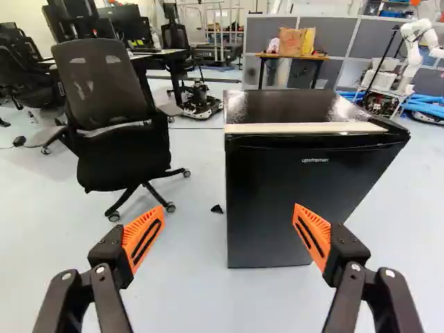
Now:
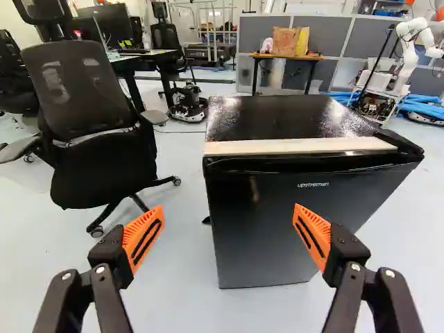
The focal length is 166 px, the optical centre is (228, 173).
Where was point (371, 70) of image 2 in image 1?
[375, 70]
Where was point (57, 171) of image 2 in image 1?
[82, 158]
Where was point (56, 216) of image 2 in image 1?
[74, 203]
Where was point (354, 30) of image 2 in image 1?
[359, 31]
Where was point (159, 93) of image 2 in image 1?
[168, 91]
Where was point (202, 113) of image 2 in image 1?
[209, 110]
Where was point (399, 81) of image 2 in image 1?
[404, 81]
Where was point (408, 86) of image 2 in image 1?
[413, 86]
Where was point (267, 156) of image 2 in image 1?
[276, 134]
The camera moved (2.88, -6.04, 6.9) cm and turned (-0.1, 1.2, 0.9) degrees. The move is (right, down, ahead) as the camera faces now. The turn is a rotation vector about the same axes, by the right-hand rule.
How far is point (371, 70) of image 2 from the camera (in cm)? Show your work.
Same point in image 1: (375, 70)
Lens distortion: too large to triangulate
Estimated depth ≈ 199.5 cm
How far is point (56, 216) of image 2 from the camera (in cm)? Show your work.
Same point in image 1: (74, 203)
Lens distortion: too large to triangulate
Estimated depth ≈ 117.0 cm
